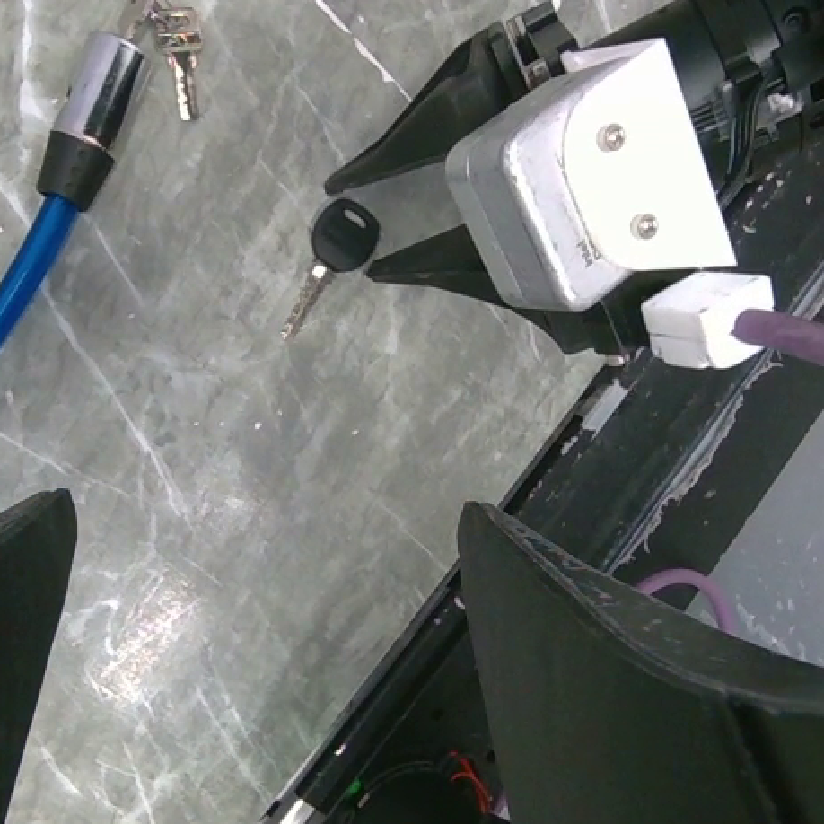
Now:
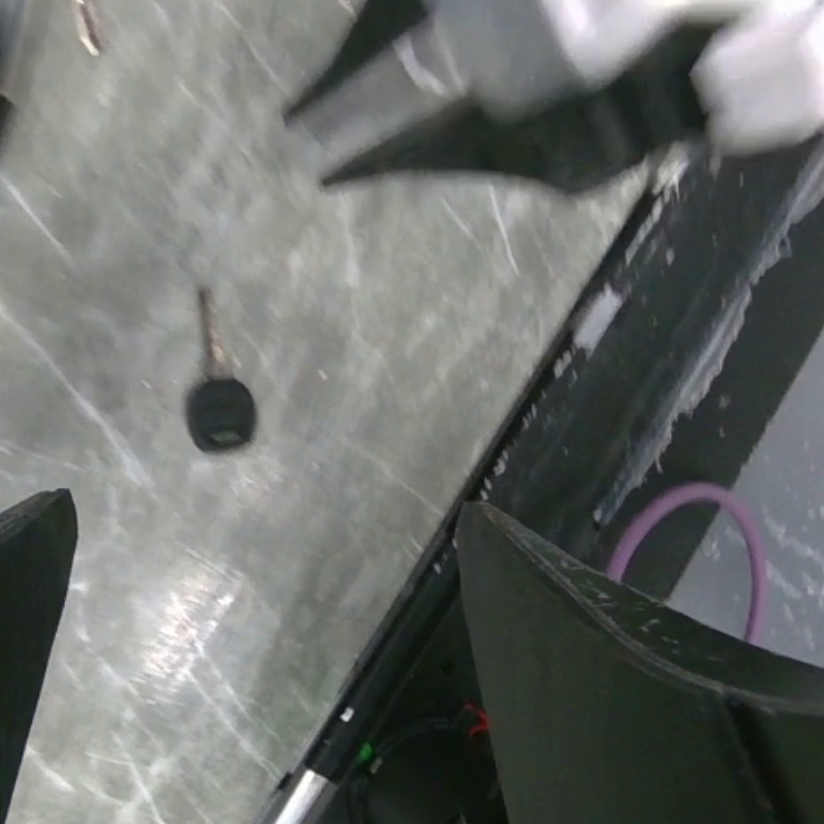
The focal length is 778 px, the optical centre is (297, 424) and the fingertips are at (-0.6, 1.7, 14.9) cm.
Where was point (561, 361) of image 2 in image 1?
[567, 442]
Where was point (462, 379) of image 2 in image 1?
[478, 449]
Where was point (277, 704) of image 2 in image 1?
[277, 733]
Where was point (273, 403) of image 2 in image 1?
[308, 453]
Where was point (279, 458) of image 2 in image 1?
[306, 504]
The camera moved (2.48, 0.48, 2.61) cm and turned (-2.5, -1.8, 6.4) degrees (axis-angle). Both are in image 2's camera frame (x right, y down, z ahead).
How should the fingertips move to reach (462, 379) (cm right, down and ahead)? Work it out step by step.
In image 1: (478, 449)
Lens distortion: small
Without the rotation = (478, 449) rotated by (2.5, 1.8, -6.4) degrees = (504, 393)
Parallax in x = 504 - 462 = 42 px
Pixels from centre = 504 - 297 = 207 px
Depth = (focal length * move right - pixels from centre * move ahead) / parallax = (778 * 2.48 - 207 * 2.61) / 42 = (1929.44 - 540.27) / 42 = 1389.17 / 42 = 33.1 cm
Right of the camera = (x - centre x) * depth / focal length = (462 - 297) * 33.1 / 778 = 7.0 cm
Down from the camera = (y - centre y) * depth / focal length = (379 - 424) * 33.1 / 778 = -1.9 cm
From the fingertips = (right, down, depth) - fingertips = (7.0, -1.9, 33.1) - (-0.6, 1.7, 14.9) = (7.6, -3.6, 18.2) cm
Would the fingertips close on that exact spot? no
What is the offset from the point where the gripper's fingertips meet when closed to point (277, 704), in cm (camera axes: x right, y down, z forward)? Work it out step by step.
In image 1: (277, 733)
Lens distortion: small
Without the rotation = (277, 733) rotated by (2.5, 1.8, -6.4) degrees = (334, 693)
Parallax in x = 334 - 277 = 57 px
Pixels from centre = 334 - 297 = 37 px
Depth = (focal length * move right - pixels from centre * move ahead) / parallax = (778 * 2.48 - 37 * 2.61) / 57 = (1929.44 - 96.57) / 57 = 1832.87 / 57 = 32.2 cm
Right of the camera = (x - centre x) * depth / focal length = (277 - 297) * 32.2 / 778 = -0.8 cm
Down from the camera = (y - centre y) * depth / focal length = (704 - 424) * 32.2 / 778 = 11.6 cm
From the fingertips = (right, down, depth) - fingertips = (-0.8, 11.6, 32.2) - (-0.6, 1.7, 14.9) = (-0.2, 9.9, 17.3) cm
Would the fingertips close on that exact spot? no
